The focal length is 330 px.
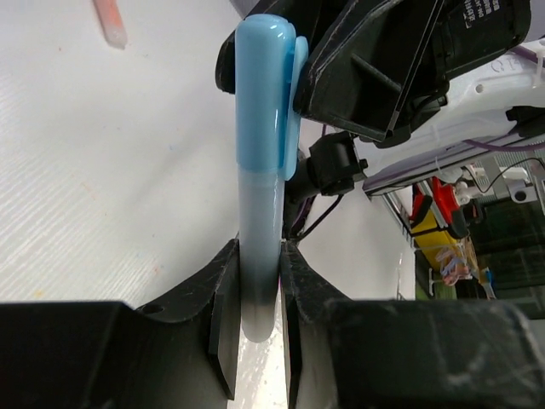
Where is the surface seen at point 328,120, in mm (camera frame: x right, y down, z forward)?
(19, -32, 119)

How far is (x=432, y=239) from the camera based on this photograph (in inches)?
139.27

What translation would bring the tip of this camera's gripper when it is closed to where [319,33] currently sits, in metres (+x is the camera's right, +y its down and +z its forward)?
(0.028, -0.103, 0.014)

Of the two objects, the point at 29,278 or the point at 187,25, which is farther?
the point at 187,25

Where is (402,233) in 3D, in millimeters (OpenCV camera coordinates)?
(390, 75, 1018)

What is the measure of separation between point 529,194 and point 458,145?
23.3 centimetres

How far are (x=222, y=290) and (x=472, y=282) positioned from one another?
4.30m

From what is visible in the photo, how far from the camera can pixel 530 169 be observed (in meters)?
0.73

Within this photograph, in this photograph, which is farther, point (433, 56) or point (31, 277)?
point (31, 277)

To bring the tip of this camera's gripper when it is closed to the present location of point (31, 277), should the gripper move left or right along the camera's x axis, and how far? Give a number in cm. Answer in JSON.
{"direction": "left", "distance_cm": 18.6}

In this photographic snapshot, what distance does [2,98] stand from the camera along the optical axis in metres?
0.28

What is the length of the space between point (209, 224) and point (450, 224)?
4.557ft

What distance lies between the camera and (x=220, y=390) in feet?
0.23

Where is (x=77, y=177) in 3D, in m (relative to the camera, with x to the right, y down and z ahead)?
(-0.184, -0.030, 0.309)

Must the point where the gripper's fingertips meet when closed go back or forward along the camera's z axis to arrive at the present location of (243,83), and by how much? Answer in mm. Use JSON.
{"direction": "back", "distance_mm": 56}

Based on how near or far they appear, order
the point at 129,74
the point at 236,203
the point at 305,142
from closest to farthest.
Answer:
the point at 129,74 → the point at 236,203 → the point at 305,142

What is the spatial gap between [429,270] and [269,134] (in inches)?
160.90

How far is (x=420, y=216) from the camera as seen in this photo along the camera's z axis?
109.9cm

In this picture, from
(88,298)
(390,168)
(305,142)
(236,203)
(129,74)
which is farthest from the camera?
(390,168)

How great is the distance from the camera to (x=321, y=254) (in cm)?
60.9

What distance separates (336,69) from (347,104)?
24 millimetres

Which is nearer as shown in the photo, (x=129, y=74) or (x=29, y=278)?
(x=29, y=278)

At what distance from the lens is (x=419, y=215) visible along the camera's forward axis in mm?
1100

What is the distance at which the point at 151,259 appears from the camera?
0.34 metres

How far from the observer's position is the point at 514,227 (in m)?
4.00

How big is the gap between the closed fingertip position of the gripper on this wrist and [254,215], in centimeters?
4.1

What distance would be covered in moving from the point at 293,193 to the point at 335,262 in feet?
0.60
